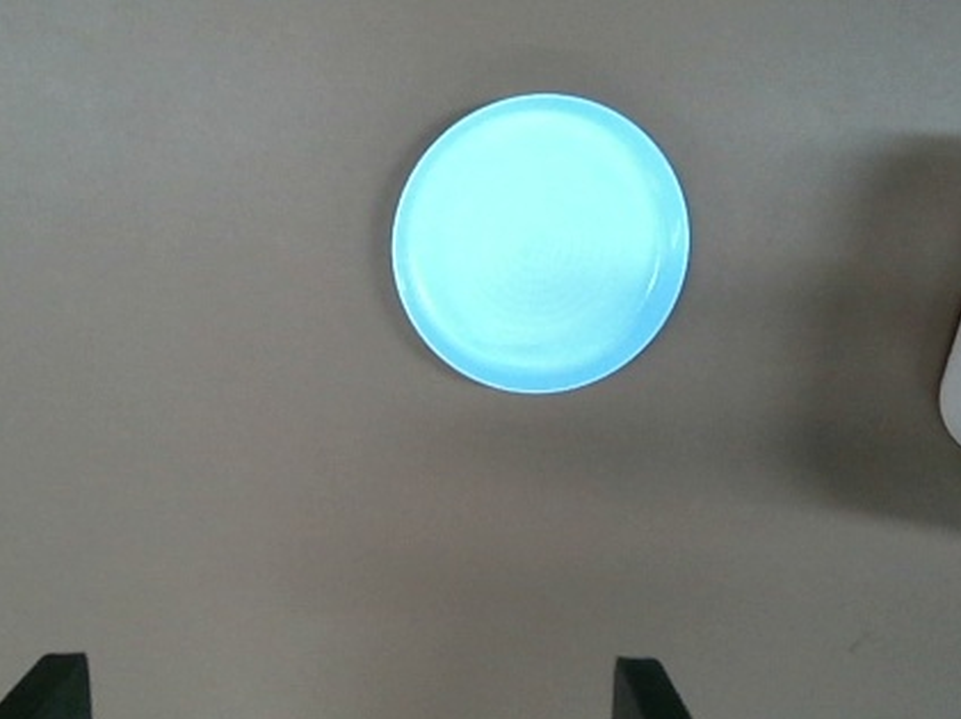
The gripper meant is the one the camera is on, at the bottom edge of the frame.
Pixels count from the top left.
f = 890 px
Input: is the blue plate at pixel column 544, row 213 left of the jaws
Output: No.
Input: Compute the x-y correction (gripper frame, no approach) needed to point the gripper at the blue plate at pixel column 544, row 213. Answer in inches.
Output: You'd move 3.8 in right and 5.0 in up.
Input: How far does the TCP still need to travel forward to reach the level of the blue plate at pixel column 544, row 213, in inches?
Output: 16.1 in or so.
